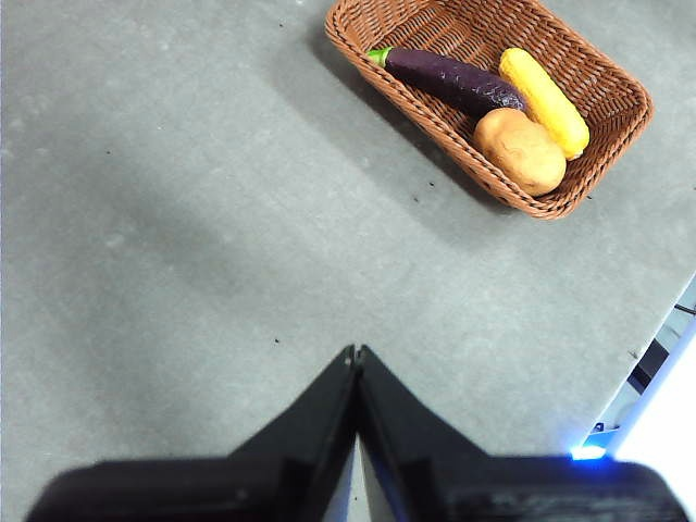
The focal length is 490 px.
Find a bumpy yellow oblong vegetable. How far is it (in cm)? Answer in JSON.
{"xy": [549, 108], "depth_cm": 47.2}
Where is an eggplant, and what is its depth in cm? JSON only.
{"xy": [468, 87], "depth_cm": 47.9}
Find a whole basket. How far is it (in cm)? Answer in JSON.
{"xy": [472, 32], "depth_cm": 55.8}
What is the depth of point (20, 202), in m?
0.45
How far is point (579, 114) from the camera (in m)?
0.47
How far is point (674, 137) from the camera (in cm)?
54.6
